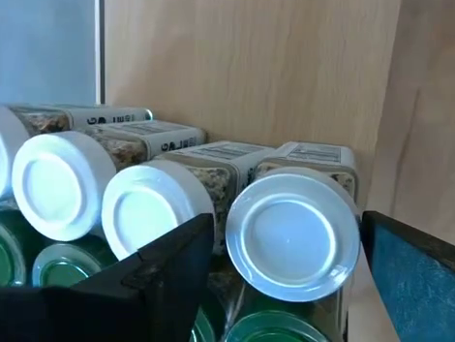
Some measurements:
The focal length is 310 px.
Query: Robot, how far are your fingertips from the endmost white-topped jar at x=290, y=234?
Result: Looks like 12 mm.
